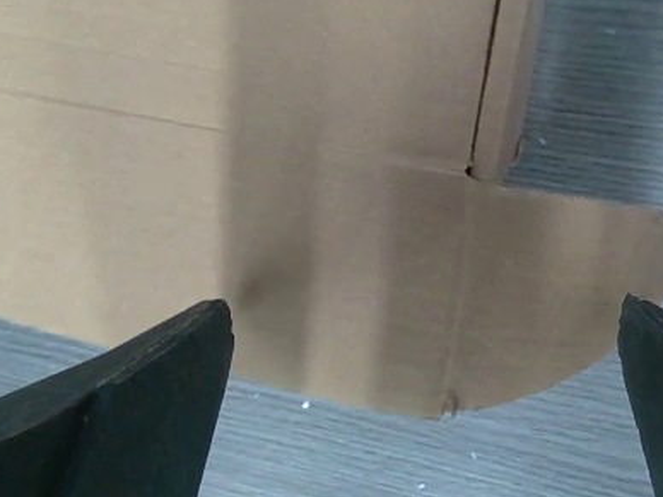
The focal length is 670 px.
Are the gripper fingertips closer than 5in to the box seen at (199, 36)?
yes
